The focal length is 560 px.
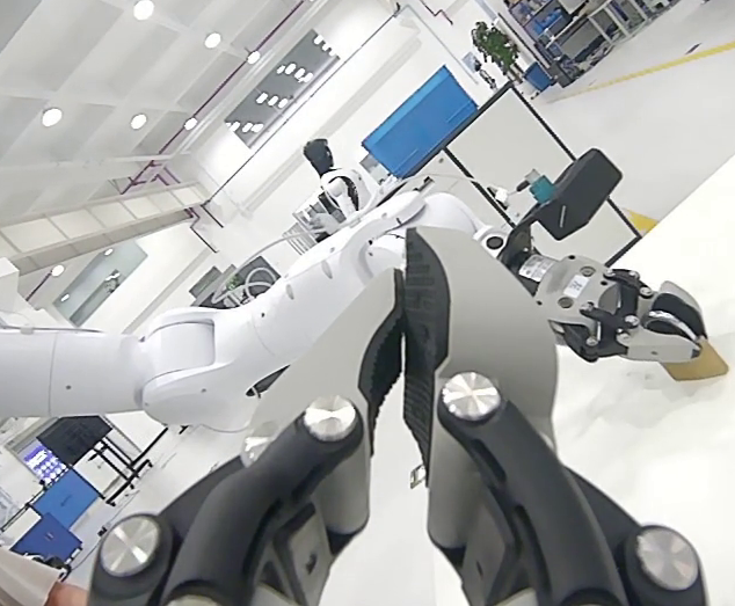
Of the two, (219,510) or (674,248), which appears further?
(674,248)

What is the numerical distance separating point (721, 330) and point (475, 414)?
16.94 inches

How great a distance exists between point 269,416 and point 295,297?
45.1 centimetres

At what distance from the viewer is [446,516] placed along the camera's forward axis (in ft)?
0.31

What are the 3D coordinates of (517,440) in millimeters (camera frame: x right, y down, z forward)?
(22, 19, 81)

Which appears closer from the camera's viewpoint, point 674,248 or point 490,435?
point 490,435

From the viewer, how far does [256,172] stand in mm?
5527

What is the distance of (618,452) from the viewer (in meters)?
0.42

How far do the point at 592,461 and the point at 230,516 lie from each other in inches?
16.56

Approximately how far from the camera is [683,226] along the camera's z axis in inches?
23.46

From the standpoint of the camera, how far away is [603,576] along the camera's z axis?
6.6 centimetres

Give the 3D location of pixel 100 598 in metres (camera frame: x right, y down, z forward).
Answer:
(-0.032, 0.036, 0.068)

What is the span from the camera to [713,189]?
600mm

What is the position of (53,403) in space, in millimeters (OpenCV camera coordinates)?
(-306, 97, 542)

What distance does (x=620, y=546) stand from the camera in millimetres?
74

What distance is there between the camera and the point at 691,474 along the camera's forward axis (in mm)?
354

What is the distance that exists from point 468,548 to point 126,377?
536mm

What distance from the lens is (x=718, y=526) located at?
312mm
